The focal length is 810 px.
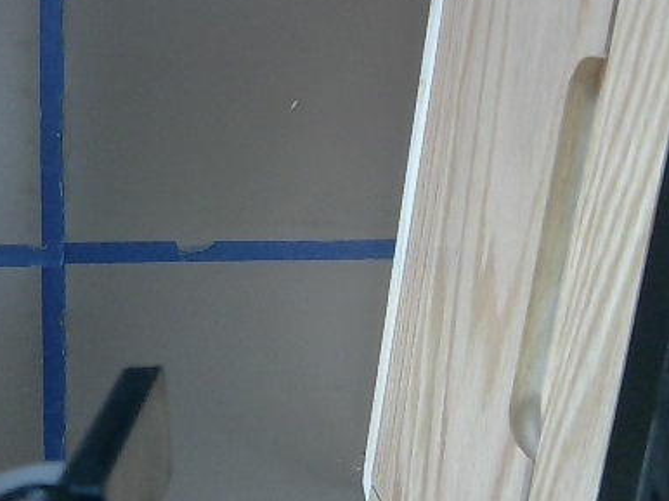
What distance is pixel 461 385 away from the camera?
311 mm

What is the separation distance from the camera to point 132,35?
0.35m

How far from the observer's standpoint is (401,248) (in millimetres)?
393

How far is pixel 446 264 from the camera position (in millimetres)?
335

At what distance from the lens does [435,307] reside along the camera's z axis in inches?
13.51

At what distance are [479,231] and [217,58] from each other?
0.467 feet

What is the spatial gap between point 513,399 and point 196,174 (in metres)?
0.18

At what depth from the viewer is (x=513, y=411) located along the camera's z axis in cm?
26.8

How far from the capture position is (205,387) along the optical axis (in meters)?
0.40

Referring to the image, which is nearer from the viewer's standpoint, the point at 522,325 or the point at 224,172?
the point at 522,325

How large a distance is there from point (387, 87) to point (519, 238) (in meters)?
0.13

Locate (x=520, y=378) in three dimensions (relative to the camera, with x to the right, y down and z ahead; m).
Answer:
(0.061, 0.042, 0.266)

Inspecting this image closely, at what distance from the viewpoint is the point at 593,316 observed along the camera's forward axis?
8.67 inches

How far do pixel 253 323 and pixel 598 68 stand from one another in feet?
0.70

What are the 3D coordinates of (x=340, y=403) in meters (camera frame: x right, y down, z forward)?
(0.003, 0.077, 0.416)

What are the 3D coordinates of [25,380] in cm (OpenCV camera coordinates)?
(-14.1, 5.9, 37.8)

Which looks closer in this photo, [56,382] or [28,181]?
[28,181]

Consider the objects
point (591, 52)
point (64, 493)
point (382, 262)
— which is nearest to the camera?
point (64, 493)

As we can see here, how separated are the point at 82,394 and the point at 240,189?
0.12m

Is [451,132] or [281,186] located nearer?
[451,132]

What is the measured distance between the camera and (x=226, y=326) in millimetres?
391

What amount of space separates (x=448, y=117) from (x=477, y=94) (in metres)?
0.03

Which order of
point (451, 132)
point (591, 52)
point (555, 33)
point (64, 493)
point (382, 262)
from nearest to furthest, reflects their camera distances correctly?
point (64, 493)
point (591, 52)
point (555, 33)
point (451, 132)
point (382, 262)
